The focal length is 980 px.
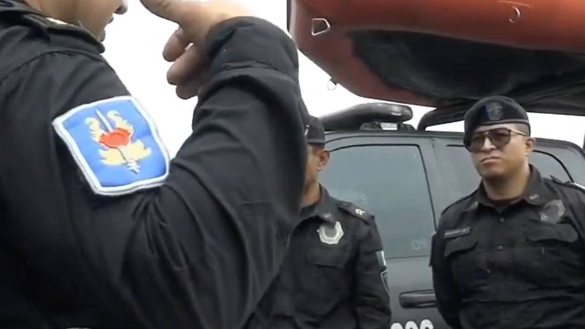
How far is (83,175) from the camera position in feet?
3.37

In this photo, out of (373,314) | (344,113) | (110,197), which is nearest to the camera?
(110,197)

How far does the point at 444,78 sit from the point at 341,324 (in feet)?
5.43

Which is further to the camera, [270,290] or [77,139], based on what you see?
[270,290]

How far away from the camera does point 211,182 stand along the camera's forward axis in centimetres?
107

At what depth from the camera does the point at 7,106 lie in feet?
3.45

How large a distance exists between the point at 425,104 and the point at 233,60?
4103 millimetres

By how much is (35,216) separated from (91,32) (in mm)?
346

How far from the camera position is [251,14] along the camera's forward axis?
1249 mm

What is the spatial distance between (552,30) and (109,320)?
383cm

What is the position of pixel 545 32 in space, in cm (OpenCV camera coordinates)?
(118, -62, 456)

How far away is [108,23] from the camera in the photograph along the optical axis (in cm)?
132

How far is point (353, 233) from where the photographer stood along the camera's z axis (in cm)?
380

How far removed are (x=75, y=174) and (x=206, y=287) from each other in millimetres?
184

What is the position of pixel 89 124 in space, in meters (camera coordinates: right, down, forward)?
(-0.22, -0.04, 1.05)

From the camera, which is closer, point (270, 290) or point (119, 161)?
point (119, 161)

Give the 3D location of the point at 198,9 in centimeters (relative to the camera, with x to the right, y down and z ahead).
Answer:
(-12, -20, 126)

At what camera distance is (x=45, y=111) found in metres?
1.04

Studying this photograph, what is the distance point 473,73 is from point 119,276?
13.1ft

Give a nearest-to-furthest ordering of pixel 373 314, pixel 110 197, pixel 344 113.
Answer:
pixel 110 197 < pixel 373 314 < pixel 344 113

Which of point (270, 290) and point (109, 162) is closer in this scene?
point (109, 162)

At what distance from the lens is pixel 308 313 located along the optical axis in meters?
3.71

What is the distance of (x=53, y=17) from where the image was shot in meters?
1.27
